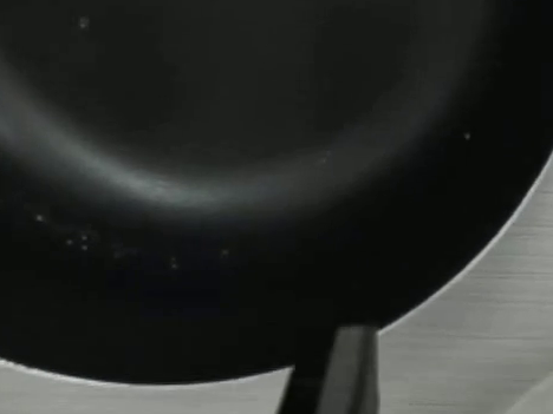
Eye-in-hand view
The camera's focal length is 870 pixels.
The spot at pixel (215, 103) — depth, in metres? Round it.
0.34 metres.
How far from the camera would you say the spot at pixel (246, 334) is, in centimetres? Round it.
30 centimetres.
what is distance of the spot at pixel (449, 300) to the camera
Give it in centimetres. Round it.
36 centimetres.
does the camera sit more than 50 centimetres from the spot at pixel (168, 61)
No.
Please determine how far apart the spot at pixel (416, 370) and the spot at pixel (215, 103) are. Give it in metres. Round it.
0.14 metres.
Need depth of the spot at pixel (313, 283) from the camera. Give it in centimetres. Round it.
31 centimetres.
